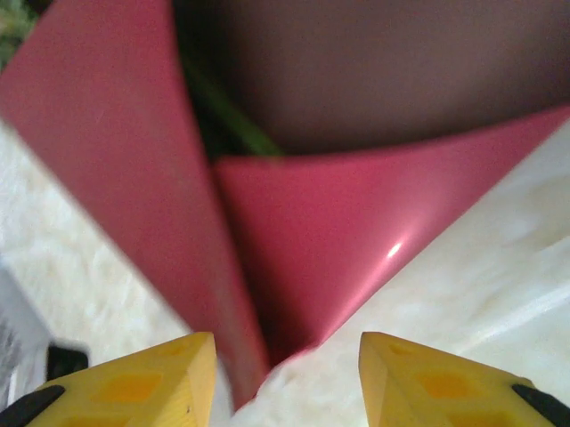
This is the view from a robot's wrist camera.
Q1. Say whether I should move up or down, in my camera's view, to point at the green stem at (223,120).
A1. Shift up, then it points at the green stem at (223,120).

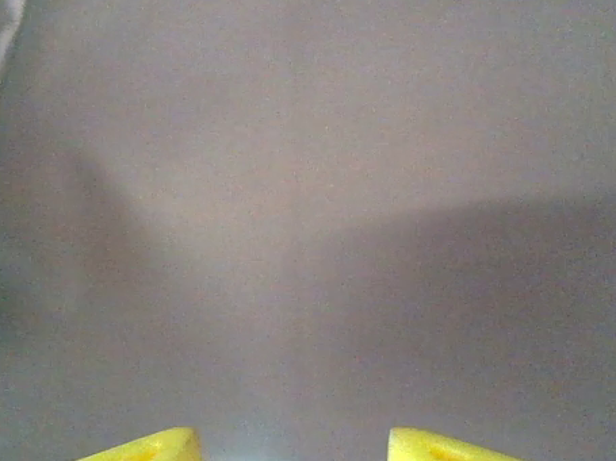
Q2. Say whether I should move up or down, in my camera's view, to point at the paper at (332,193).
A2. Shift up, then it points at the paper at (332,193).

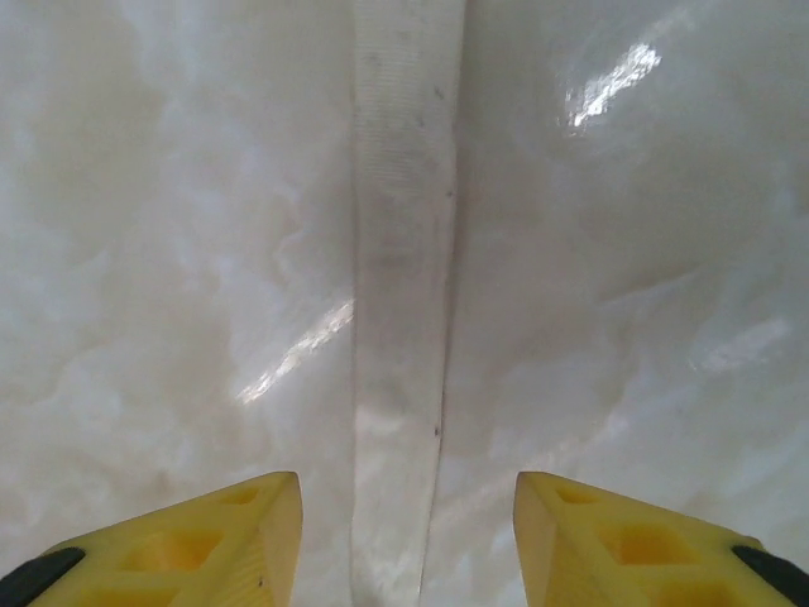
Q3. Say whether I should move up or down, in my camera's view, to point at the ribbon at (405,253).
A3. Shift up, then it points at the ribbon at (405,253).

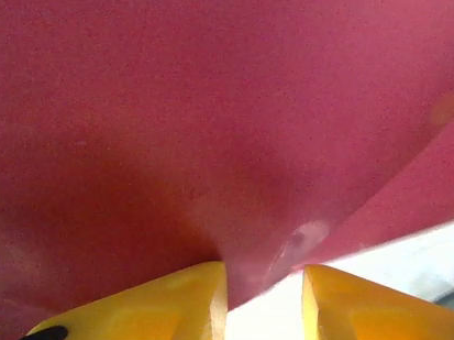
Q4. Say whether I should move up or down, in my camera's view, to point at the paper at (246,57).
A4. Shift up, then it points at the paper at (246,57).

